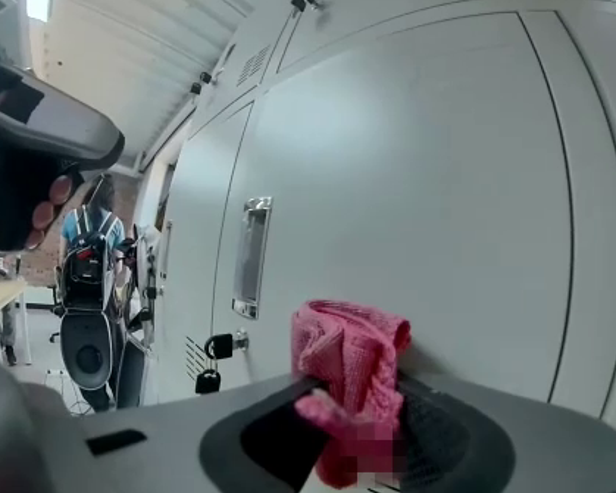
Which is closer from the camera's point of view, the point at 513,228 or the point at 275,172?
the point at 513,228

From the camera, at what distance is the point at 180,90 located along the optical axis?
199.0 centimetres

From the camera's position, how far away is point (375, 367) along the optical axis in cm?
8.1

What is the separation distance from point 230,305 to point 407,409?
190mm

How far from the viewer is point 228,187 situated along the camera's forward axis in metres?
0.259

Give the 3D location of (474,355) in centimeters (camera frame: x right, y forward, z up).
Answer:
(7.5, 7.7, -5.1)

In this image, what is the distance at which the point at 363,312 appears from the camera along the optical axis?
0.343 feet

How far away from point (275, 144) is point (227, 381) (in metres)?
0.243

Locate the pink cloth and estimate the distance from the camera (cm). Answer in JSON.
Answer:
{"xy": [353, 362], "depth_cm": 8.4}

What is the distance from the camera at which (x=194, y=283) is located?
0.287m

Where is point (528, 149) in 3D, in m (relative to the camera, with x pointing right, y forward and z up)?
(0.105, 0.072, 0.052)

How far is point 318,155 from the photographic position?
0.168 metres

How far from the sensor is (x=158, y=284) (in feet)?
1.350

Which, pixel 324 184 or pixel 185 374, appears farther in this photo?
pixel 185 374

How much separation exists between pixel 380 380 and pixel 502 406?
0.048 metres

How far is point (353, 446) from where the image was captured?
73 mm

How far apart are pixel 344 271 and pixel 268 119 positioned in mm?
193

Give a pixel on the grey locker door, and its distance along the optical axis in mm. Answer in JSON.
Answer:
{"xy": [477, 183], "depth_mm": 89}

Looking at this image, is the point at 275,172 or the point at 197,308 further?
the point at 197,308
